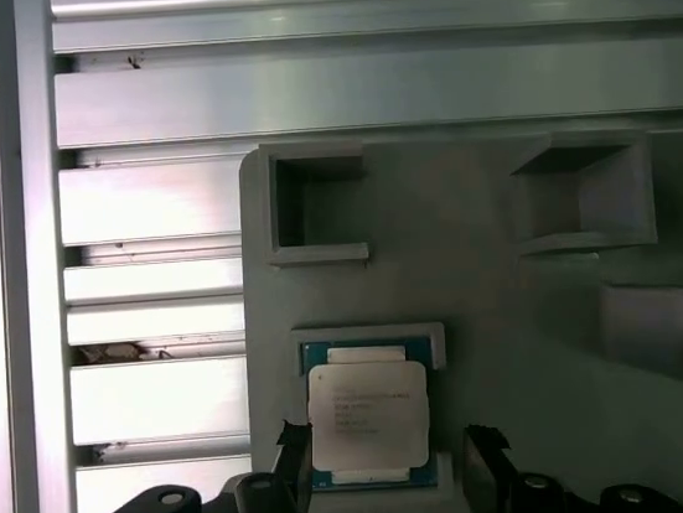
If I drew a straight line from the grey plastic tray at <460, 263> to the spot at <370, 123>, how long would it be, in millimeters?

Around 68 mm, point to point.

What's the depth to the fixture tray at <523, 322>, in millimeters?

Its depth is about 191 mm.

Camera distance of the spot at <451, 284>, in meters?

Close to 0.191 m.

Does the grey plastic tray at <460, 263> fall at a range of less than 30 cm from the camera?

yes

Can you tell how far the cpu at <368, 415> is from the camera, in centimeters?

Estimated at 17.6 cm.

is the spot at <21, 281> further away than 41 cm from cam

no

